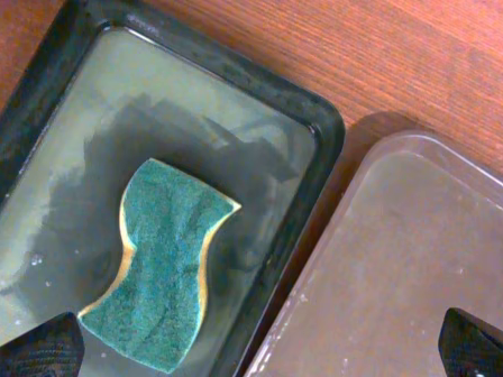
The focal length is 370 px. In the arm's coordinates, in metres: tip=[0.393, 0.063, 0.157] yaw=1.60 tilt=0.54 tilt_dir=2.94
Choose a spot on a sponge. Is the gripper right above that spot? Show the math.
Sponge: pixel (144, 318)
Going straight down, the gripper lands at: (230, 265)
Error right in the picture ≈ -0.053 m
Error up in the picture ≈ -0.028 m
Picture right, in the arm's axes = (cos(yaw), sin(yaw)) = (cos(1.60), sin(1.60)) = (-0.029, 1.000)
Picture up, in the arm's axes = (-sin(yaw), cos(yaw)) = (-1.000, -0.029)
Move = error right · picture right + error up · picture up = -0.053 · (-0.029, 1.000) + (-0.028) · (-1.000, -0.029) = (0.030, -0.052) m
New position = tip + move = (0.393, 0.063) + (0.030, -0.052) = (0.423, 0.011) m
Distance to move = √(0.030² + (-0.052)²) = 0.060 m
Lined up (within 0.02 m)? 0.060 ≥ 0.02, so no
